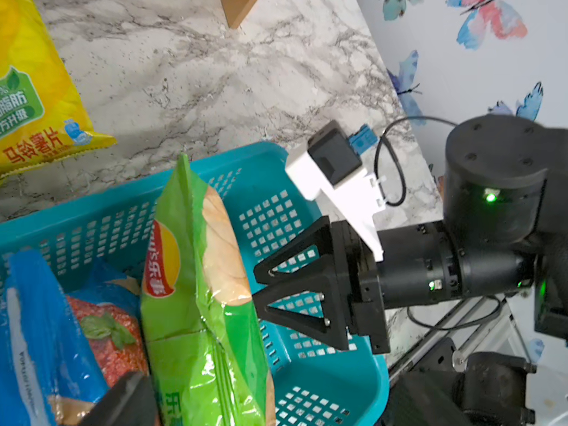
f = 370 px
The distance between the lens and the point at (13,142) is 23.5cm.
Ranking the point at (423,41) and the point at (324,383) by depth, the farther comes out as the point at (423,41).
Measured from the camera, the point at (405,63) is 75.1cm away.
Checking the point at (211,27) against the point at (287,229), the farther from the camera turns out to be the point at (211,27).
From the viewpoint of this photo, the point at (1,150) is 23.6cm away.
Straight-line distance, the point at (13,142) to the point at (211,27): 32.7cm.
